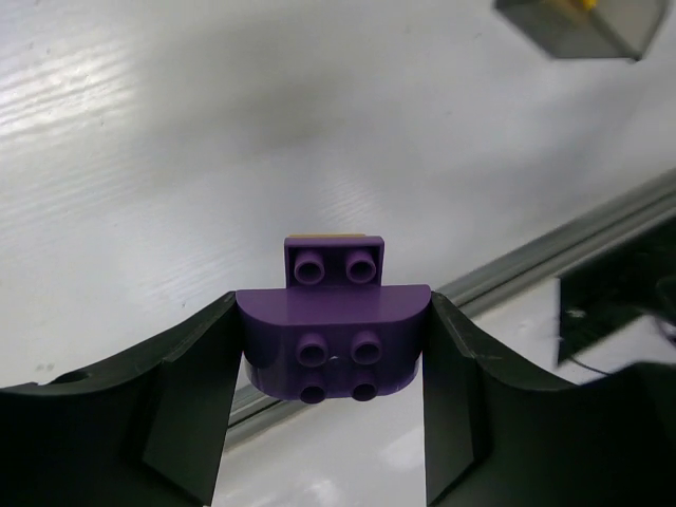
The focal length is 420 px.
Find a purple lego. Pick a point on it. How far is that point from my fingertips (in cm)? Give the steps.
Where the fingertips would meet: at (321, 303), depth: about 14.9 cm
Purple lego: at (334, 335), depth: about 12.0 cm
Forward = object depth - fingertip depth = 12.0 - 14.9 = -2.9 cm
Right of the fingertips: about 0.5 cm
Down from the fingertips: about 0.6 cm
Straight-line distance = sqrt(forward^2 + right^2 + down^2) = sqrt((-2.9)^2 + 0.5^2 + 0.6^2) = 3.0 cm
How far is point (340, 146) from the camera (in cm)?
27.0
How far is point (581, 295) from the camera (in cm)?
41.2
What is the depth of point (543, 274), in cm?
38.4
